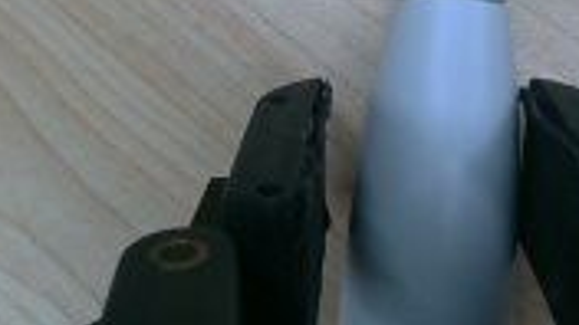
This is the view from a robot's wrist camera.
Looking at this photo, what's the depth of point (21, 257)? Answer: about 0.128 metres
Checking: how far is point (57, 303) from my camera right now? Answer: about 0.127 metres
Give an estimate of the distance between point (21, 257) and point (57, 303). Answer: about 0.010 metres
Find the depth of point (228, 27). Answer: about 0.120 metres
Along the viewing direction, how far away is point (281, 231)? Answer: about 0.071 metres
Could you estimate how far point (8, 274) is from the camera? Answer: about 0.128 metres
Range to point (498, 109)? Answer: about 0.087 metres
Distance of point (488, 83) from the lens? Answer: about 0.086 metres
